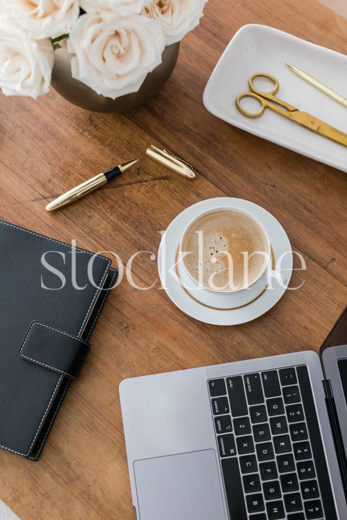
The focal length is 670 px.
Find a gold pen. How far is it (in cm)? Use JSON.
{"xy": [88, 186], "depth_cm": 73.8}
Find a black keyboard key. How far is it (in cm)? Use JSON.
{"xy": [236, 396], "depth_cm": 69.0}
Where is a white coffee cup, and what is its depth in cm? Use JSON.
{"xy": [263, 272], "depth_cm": 67.3}
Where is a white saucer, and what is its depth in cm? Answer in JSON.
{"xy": [222, 302], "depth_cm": 71.0}
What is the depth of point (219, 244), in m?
0.704
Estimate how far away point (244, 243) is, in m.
0.702
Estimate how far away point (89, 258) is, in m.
0.710
